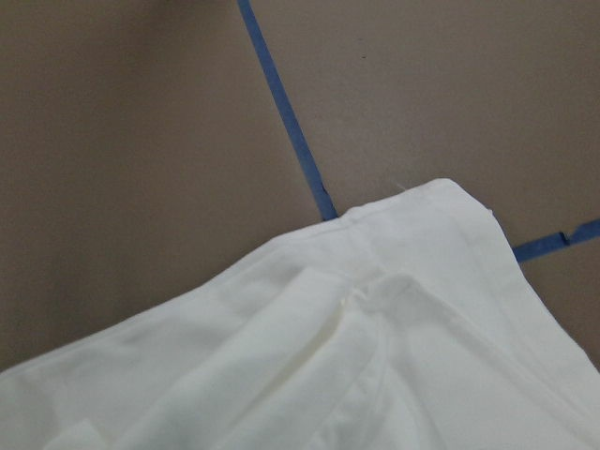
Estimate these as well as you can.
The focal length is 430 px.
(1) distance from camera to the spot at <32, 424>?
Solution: 223 millimeters.
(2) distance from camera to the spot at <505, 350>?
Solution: 227 millimeters.
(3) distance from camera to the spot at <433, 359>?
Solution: 227 millimeters.
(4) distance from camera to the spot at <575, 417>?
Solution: 208 millimeters.
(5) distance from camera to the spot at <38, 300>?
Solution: 261 millimeters.
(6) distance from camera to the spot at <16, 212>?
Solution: 292 millimeters.
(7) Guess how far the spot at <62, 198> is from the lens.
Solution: 296 millimeters.
